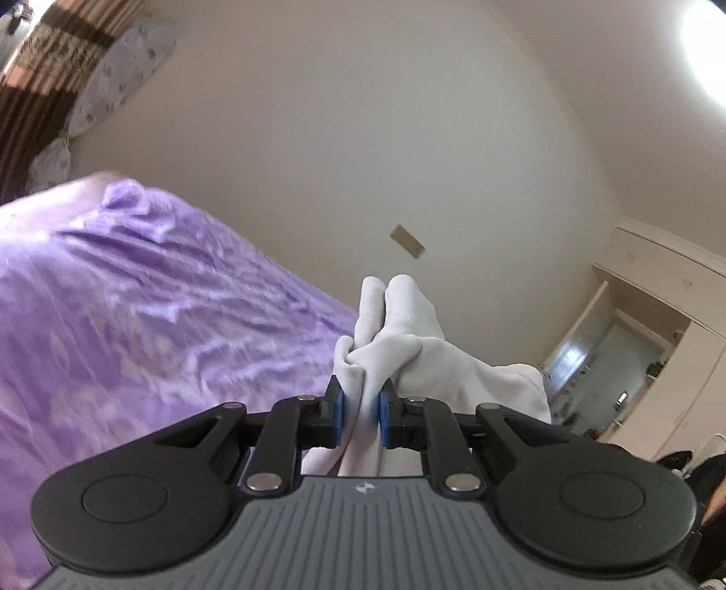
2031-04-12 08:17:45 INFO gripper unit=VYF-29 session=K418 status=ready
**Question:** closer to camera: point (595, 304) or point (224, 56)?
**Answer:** Point (224, 56)

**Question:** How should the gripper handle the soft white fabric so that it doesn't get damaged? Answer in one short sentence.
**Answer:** Hold it with a gentle but firm pinch and move slowly so it doesn't snag or tear.

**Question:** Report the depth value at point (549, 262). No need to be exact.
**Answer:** Roughly 243 centimeters

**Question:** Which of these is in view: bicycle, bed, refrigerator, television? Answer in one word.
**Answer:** Bed

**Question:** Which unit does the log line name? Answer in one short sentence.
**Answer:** The log line names unit VYF-29.

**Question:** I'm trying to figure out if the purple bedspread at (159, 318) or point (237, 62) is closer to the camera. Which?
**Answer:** The purple bedspread at (159, 318)

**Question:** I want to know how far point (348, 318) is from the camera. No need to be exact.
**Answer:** Roughly 122 centimeters

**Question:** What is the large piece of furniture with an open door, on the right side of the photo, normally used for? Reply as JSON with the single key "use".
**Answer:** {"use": "storing clothes and other belongings"}

